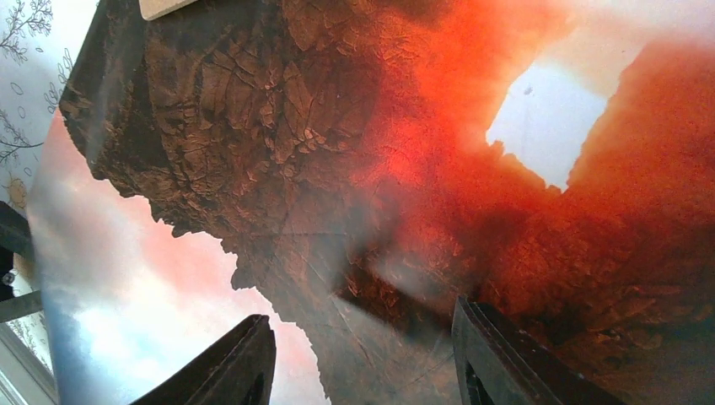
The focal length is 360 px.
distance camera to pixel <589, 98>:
7 cm
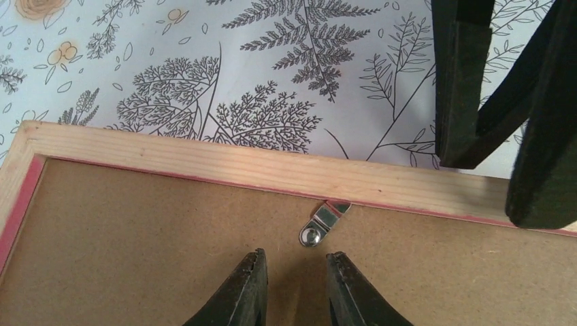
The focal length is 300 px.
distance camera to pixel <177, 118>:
14 cm
